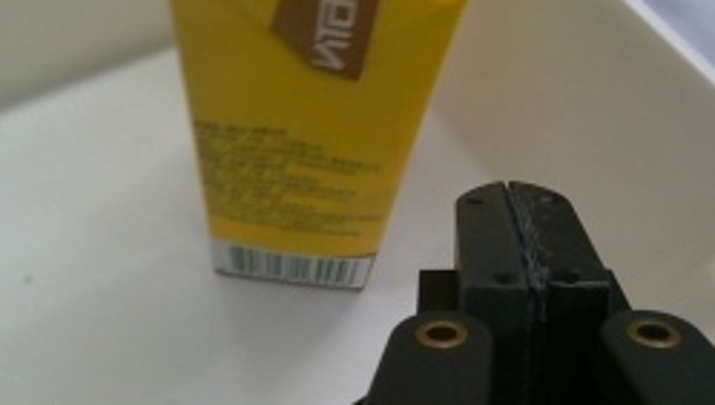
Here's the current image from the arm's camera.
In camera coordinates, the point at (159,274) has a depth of 174 mm.
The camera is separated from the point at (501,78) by 172 mm.
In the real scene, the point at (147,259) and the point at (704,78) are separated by 145 mm, point to point.
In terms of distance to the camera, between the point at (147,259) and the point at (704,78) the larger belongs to the point at (147,259).
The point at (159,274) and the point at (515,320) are 121 mm apart.
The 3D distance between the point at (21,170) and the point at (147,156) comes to 32 mm.
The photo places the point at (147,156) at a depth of 191 mm.
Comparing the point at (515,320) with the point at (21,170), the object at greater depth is the point at (21,170).
